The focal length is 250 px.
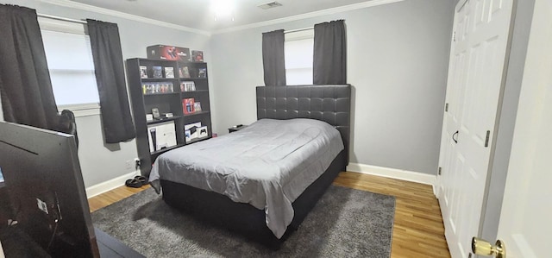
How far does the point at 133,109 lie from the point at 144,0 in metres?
1.50

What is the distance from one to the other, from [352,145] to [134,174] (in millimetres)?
3330

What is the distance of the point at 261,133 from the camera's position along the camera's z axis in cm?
343

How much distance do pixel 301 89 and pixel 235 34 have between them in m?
1.69

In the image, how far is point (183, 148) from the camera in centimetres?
278

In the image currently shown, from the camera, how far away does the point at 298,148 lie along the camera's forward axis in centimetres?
266

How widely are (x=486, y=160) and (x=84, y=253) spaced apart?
171 centimetres

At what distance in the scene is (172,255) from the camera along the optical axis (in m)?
2.06

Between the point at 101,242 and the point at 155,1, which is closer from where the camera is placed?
the point at 101,242

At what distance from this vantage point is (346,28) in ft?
11.5

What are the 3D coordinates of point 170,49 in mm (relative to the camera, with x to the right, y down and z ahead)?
(-1609, -1209, 3762)

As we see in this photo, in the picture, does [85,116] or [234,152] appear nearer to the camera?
[234,152]

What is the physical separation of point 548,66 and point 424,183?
3243 mm

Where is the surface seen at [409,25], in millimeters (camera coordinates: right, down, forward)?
(1676, -1301, 3105)

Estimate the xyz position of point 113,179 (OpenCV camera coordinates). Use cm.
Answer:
(-227, 71, 345)

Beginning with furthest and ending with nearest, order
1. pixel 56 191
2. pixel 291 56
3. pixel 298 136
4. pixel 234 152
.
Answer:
pixel 291 56 → pixel 298 136 → pixel 234 152 → pixel 56 191

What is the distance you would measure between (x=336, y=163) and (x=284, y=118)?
1.16 m

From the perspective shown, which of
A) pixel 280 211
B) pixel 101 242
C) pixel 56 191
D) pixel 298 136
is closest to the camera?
pixel 56 191

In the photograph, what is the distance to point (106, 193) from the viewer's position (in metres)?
3.29

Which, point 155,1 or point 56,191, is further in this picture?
point 155,1

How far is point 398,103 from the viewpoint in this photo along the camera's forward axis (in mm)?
3326

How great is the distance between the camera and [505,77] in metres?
1.12

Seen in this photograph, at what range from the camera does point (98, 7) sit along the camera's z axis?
3111 millimetres
